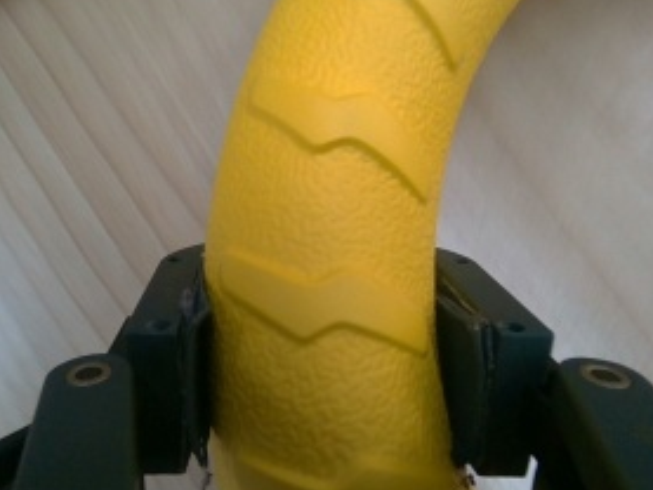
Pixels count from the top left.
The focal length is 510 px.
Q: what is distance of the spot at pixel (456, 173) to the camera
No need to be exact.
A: 14 cm
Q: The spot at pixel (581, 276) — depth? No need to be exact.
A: 14 cm
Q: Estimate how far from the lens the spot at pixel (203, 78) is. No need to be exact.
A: 15 cm
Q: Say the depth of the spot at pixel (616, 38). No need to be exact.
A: 15 cm
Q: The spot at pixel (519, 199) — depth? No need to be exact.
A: 14 cm
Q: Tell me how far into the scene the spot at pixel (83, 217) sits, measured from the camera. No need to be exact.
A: 14 cm
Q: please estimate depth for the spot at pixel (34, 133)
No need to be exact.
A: 14 cm
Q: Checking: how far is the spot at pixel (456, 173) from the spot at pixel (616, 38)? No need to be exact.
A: 6 cm
